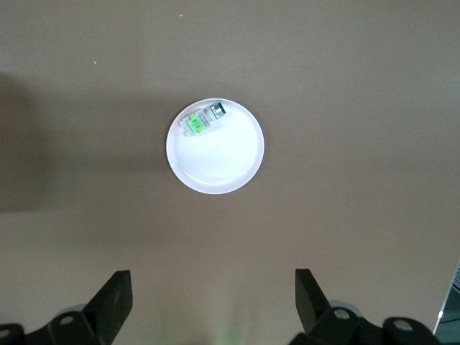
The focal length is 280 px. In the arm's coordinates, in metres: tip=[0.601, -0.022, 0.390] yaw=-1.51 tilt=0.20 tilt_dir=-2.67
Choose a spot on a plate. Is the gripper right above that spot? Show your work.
Plate: at (216, 161)
Going straight down, the gripper lands at: (207, 145)
Offset right in the picture ≈ 0.017 m
Offset up in the picture ≈ -0.033 m
Picture right, in the arm's axes = (cos(yaw), sin(yaw)) = (cos(-1.51), sin(-1.51)) = (0.061, -0.998)
Picture up, in the arm's axes = (-sin(yaw), cos(yaw)) = (0.998, 0.061)
Move = offset right × picture right + offset up × picture up = 0.017 × (0.061, -0.998) + (-0.033) × (0.998, 0.061) = (-0.032, -0.019) m
Goal = tip + move = (0.601, -0.022) + (-0.032, -0.019) = (0.569, -0.041) m
Length of the move = √((-0.032)² + (-0.019)²) = 0.037 m
Lined up (within 0.02 m)? 0.037 ≥ 0.02, so no
